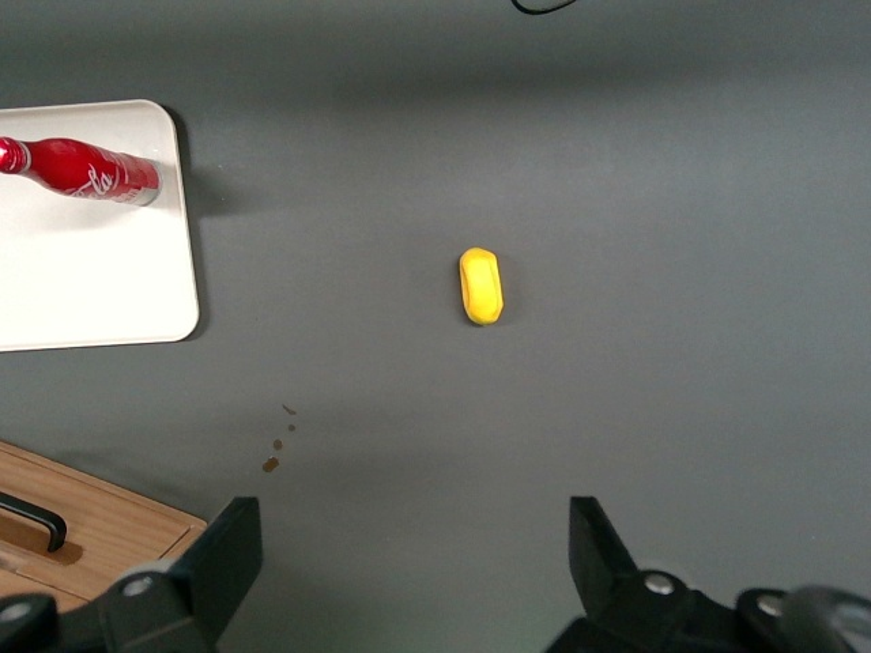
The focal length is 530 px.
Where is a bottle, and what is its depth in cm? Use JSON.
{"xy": [89, 170], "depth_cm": 46.9}
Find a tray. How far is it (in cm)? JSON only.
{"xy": [95, 279], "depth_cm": 60.1}
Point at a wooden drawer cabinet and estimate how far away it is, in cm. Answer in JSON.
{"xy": [75, 538], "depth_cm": 53.4}
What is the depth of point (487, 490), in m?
0.627
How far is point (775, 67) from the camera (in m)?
0.556
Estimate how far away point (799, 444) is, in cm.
61.2
